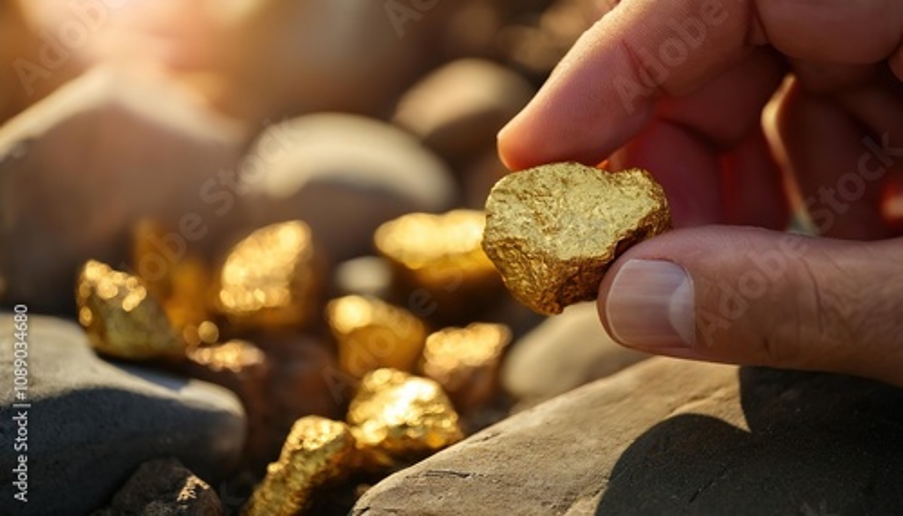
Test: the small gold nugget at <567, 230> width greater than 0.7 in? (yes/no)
yes

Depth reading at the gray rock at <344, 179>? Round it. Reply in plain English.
About 13 in.

